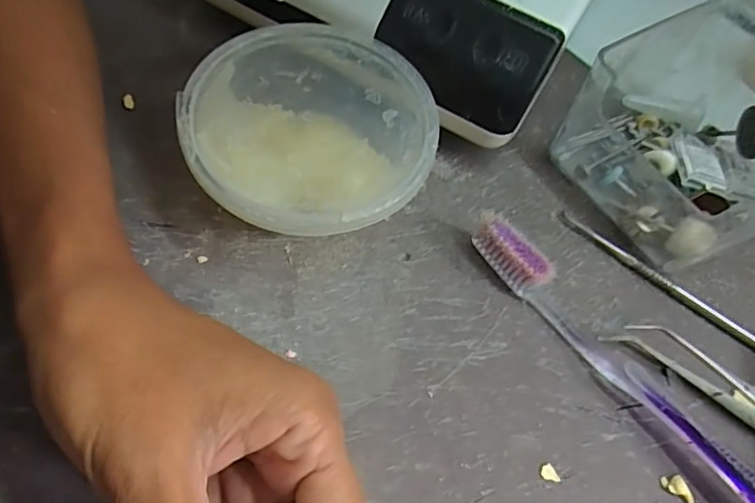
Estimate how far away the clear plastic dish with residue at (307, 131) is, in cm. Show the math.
Endpoints: (175, 128), (439, 128)
Physical size ≈ 11.5 cm
Apparent size = 439 - 175 = 264 px
Focal length ≈ 540 px
Depth = focal length × physical size / apparent size = 540 × 11.5 / 264 = 23.5 cm
